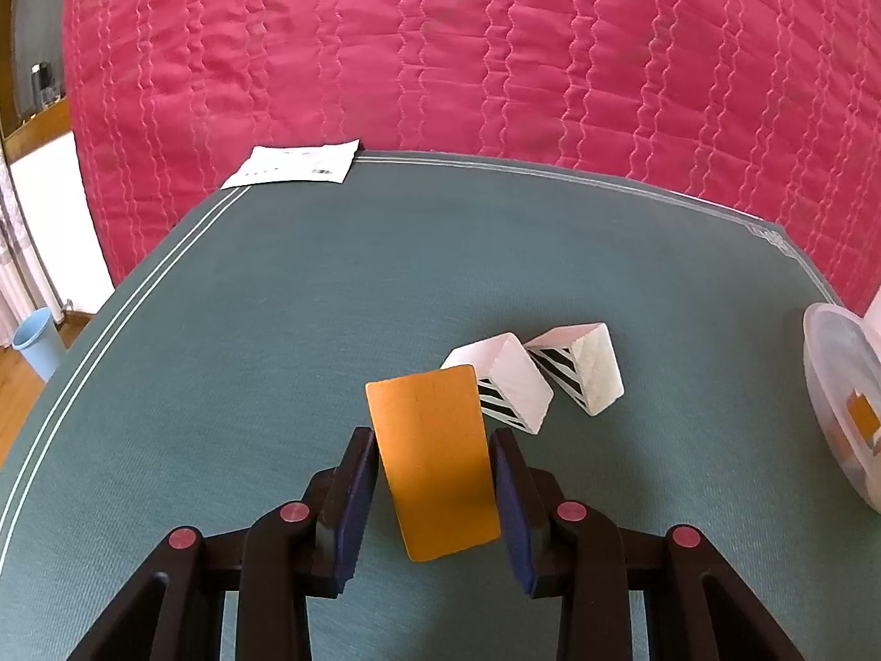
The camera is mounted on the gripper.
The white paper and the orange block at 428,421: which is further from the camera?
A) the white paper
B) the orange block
A
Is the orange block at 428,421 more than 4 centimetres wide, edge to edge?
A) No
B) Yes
A
